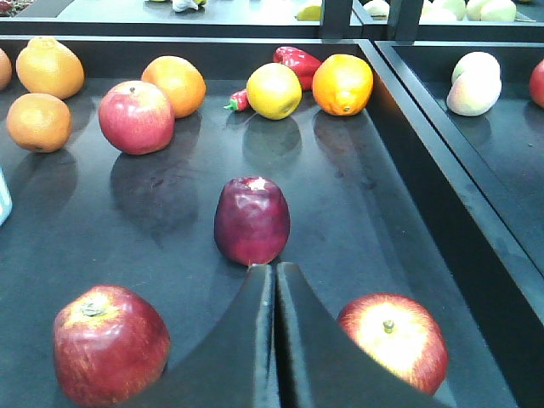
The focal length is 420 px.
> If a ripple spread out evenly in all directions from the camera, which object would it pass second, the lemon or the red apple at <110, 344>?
The lemon
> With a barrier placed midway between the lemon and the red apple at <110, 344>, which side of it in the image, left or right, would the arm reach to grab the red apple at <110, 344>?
Left
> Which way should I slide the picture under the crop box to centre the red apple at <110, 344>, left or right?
Right
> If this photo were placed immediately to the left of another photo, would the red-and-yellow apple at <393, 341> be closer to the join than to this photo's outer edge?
Yes
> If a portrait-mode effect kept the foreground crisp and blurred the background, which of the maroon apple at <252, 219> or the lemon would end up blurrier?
The lemon
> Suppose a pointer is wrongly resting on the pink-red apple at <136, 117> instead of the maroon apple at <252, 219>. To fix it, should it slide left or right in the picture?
Right
